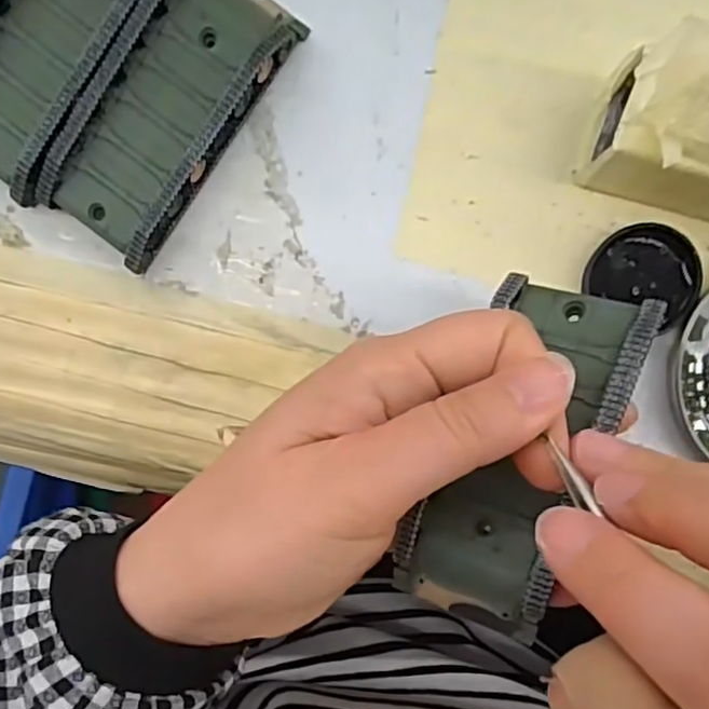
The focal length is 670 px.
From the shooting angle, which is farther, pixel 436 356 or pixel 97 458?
pixel 97 458

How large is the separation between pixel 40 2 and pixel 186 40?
0.165 feet

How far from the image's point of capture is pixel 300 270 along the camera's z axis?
0.247 metres

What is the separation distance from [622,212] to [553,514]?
138 millimetres

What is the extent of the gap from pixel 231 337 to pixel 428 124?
0.319 feet

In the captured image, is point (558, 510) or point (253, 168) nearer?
point (558, 510)

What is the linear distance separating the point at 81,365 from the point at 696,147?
0.666 ft

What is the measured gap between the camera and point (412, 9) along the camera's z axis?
10.04 inches

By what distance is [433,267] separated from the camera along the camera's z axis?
0.816ft

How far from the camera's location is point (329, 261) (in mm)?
247

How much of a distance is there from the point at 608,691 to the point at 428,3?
0.221 m

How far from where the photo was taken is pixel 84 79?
0.767 feet

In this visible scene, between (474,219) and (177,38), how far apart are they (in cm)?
11.4

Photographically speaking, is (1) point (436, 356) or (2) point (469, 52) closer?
(1) point (436, 356)

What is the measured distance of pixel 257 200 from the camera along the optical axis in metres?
0.249

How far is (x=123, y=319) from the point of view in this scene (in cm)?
24.0

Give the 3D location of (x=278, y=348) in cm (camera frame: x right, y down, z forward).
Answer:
(-2.8, 0.0, 24.5)

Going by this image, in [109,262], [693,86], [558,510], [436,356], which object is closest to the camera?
[558,510]

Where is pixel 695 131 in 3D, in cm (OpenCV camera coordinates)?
(9.5, -5.9, 21.9)

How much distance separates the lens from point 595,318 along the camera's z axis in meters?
0.201

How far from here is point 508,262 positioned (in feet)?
0.816

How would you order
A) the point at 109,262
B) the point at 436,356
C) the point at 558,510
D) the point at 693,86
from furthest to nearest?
the point at 109,262 → the point at 693,86 → the point at 436,356 → the point at 558,510

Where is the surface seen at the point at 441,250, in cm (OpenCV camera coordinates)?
(2.8, -3.2, 24.8)
